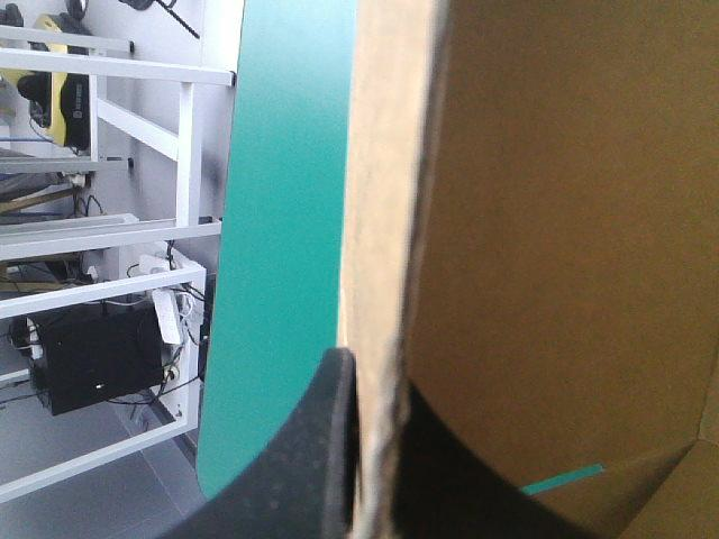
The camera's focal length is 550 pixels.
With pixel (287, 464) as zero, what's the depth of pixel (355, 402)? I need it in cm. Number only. 2
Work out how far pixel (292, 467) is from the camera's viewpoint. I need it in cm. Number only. 7
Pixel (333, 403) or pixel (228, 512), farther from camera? pixel (333, 403)
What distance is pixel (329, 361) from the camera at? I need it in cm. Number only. 11
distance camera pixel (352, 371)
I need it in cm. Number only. 10
